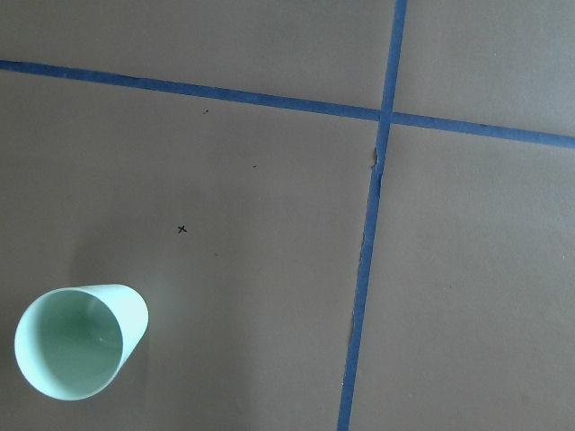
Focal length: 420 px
**How far from the surface at (16, 39) is the surface at (299, 175)?**
approximately 27.9 centimeters

**Which has the larger distance to the camera, the surface at (81, 370) or the surface at (61, 21)?**
the surface at (61, 21)

**Please report the distance between the lens and the surface at (282, 268).**
approximately 36.9 centimeters

**If I'm looking through this camera, how far away is the surface at (16, 39)?**
approximately 36.6 centimeters

**Estimate the distance between the camera and the surface at (299, 175).**
approximately 37.0 centimeters

